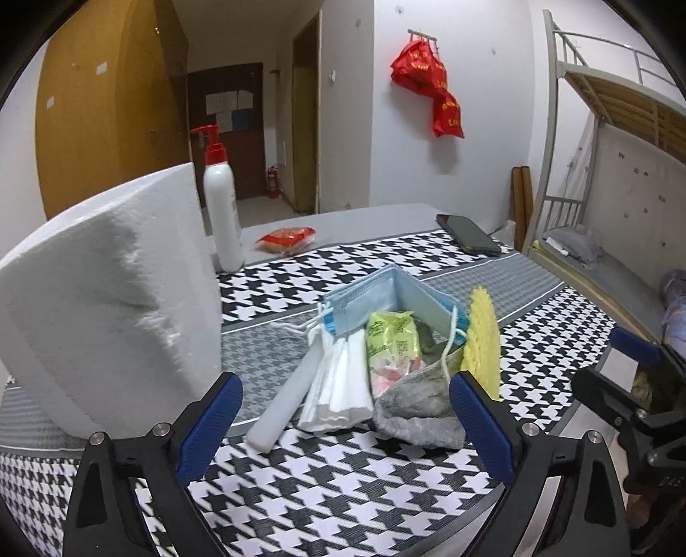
how far away is the surface at <269, 210> from the camera in this shot
I need it in cm.
Answer: Roughly 296.5 centimetres.
I want to know how far the surface at <244, 498> is from the camera. I need it in cm.
Answer: Roughly 12.2 centimetres.
Estimate how far from the lens the surface at <321, 270> is. I need it in cm.
Answer: Roughly 34.1 centimetres.
From the camera's point of view, is the surface at <289, 499> or the surface at <470, 161> farther away?
Answer: The surface at <470, 161>.
